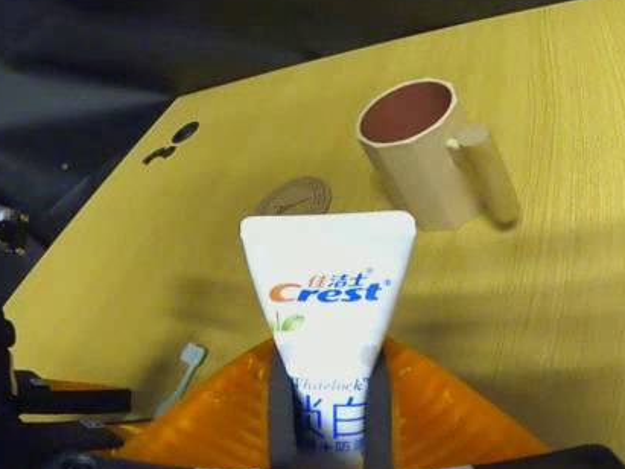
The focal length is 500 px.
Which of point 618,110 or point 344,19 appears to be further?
point 344,19

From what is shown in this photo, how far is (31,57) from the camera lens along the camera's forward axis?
765 mm

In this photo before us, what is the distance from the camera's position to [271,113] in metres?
0.65

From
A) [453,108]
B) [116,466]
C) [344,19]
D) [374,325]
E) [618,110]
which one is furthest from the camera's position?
[344,19]

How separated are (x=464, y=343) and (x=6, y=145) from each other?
1.01 meters

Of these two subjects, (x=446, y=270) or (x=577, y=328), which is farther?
(x=446, y=270)

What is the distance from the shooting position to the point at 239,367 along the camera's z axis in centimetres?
13.1

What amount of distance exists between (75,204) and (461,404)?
3.592 ft

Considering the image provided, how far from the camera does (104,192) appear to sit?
0.78 m

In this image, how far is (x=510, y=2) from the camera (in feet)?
1.58

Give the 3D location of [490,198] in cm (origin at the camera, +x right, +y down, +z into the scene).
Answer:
(11.7, -2.3, 30.9)

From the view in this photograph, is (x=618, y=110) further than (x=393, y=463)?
Yes

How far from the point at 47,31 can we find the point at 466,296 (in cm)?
80.4

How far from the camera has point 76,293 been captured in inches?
23.38

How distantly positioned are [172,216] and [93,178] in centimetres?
52.8

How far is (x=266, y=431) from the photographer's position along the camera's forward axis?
0.10 m

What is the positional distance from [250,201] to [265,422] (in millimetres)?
450

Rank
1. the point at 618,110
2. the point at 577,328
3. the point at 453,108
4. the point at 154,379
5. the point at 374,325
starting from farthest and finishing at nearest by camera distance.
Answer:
the point at 154,379, the point at 618,110, the point at 453,108, the point at 577,328, the point at 374,325

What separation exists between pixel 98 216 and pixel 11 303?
224mm

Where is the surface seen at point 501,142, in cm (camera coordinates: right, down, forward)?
(16.6, -8.5, 39.9)

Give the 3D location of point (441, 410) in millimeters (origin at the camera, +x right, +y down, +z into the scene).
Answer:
(29, 48, 107)

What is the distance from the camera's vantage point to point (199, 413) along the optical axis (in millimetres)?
108

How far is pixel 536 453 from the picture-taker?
0.278ft
